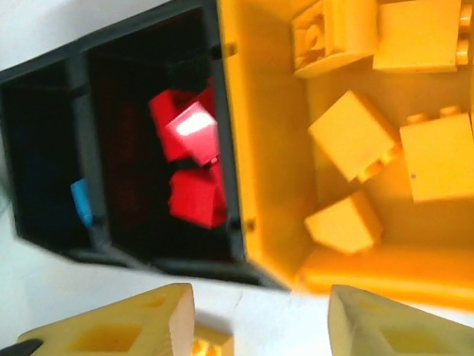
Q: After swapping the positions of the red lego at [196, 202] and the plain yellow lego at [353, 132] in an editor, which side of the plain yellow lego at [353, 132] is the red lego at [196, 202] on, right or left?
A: Right
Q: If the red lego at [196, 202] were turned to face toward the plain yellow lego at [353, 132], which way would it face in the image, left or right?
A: Right
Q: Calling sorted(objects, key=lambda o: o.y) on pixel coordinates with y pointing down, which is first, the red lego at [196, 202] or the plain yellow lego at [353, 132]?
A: The plain yellow lego
